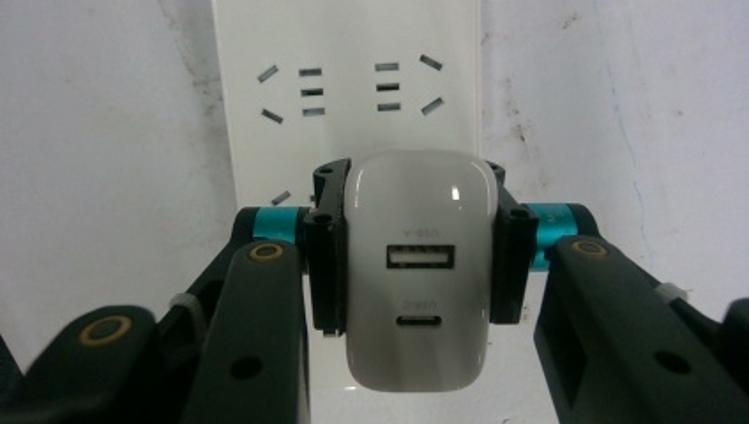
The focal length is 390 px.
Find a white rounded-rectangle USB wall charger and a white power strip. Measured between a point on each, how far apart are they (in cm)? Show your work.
White rounded-rectangle USB wall charger: pixel (419, 198), depth ~ 8.9 cm
White power strip: pixel (352, 73), depth ~ 12.4 cm
Gap across the image ~ 4.5 cm
Depth gap = 12.4 - 8.9 = 3.5 cm
Total distance = sqrt(gap across the image**2 + depth gap**2) = sqrt(4.5**2 + 3.5**2) = 5.7 cm
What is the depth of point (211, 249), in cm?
17.1
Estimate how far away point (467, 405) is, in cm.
17.9
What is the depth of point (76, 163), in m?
0.166
